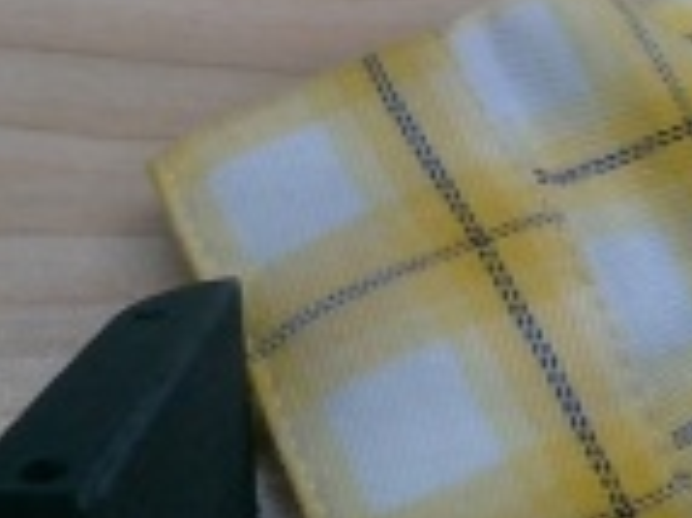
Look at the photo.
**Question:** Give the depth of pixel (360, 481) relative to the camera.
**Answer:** About 9.5cm.

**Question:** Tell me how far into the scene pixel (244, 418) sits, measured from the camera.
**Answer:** About 10.1cm.

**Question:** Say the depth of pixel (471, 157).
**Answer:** About 11.0cm.

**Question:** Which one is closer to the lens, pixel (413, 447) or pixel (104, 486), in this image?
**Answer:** Pixel (104, 486).

